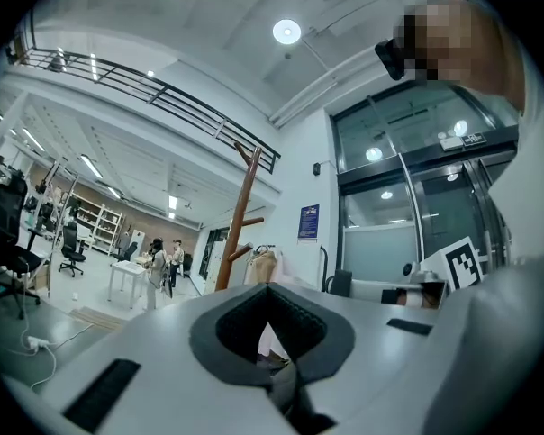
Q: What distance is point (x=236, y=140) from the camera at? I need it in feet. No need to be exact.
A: Around 8 ft
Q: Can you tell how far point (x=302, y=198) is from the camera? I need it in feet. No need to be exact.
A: Around 7 ft
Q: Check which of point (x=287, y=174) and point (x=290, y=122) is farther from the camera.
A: Point (x=290, y=122)
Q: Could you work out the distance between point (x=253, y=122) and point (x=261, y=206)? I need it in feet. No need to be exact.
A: Around 7 ft
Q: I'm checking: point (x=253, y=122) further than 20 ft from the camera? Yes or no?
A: No
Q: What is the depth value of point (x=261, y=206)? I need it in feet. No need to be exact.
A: Around 9 ft
